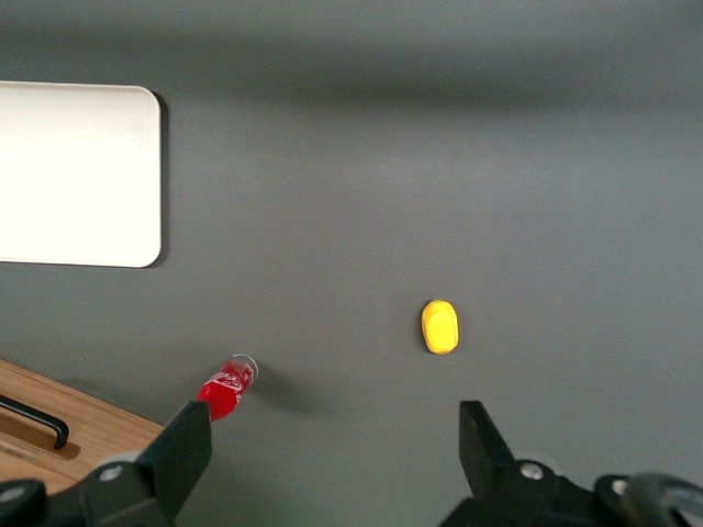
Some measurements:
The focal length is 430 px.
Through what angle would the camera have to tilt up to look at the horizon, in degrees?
Approximately 84 degrees
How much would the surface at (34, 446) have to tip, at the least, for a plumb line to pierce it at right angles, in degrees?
Approximately 90 degrees
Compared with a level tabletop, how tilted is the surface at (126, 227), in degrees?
Approximately 1 degree
